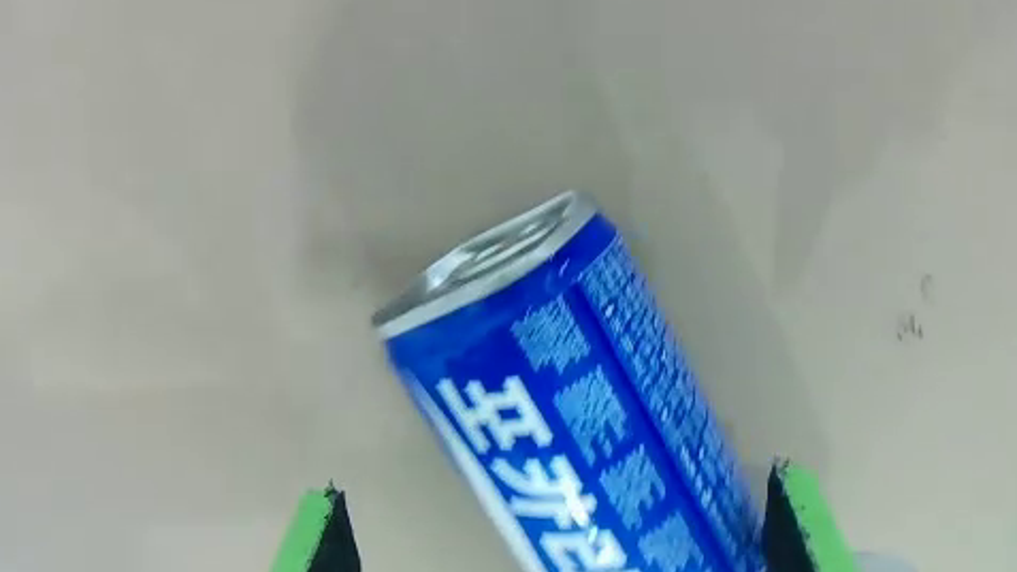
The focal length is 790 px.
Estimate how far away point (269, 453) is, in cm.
18.1
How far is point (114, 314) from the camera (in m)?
0.171
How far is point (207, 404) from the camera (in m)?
0.177
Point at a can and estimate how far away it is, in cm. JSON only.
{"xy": [574, 408], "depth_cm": 13.8}
